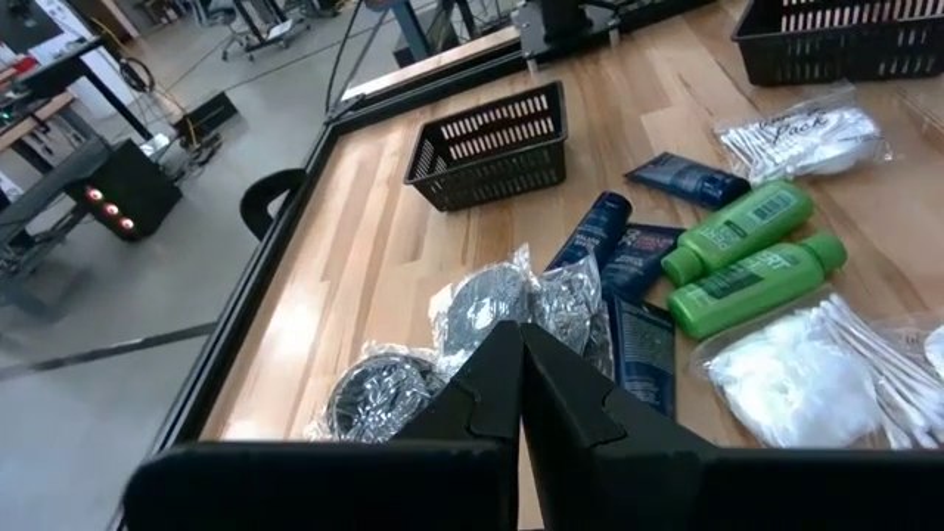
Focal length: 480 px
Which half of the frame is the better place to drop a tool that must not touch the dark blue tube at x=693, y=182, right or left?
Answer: left
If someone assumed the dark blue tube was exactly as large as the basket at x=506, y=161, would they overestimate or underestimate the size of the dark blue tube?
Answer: overestimate
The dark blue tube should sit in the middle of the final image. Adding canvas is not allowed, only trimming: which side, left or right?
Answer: left
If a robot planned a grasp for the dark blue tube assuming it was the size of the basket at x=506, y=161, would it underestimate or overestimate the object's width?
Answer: overestimate
